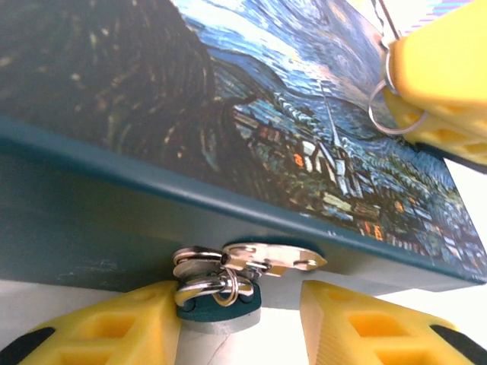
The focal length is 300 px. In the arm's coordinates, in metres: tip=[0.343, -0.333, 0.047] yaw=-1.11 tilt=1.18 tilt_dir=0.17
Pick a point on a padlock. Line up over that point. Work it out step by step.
Padlock: at (215, 287)
Going straight down, the gripper lands at: (241, 296)
Gap right in the image ≈ -0.019 m
Gap up in the image ≈ -0.004 m
Image right, in the arm's axes = (cos(yaw), sin(yaw)) = (cos(-1.11), sin(-1.11)) = (0.445, -0.896)
Image up, in the arm's axes = (-sin(yaw), cos(yaw)) = (0.896, 0.445)
Move = gap right · image right + gap up · image up = -0.019 · (0.445, -0.896) + (-0.004) · (0.896, 0.445) = (-0.012, 0.015) m
Target = tip + move = (0.343, -0.333) + (-0.012, 0.015) = (0.331, -0.318) m
Length of the move = √((-0.012)² + 0.015²) = 0.019 m
Lined up to begin with (within 0.02 m)? 0.019 < 0.02, so yes
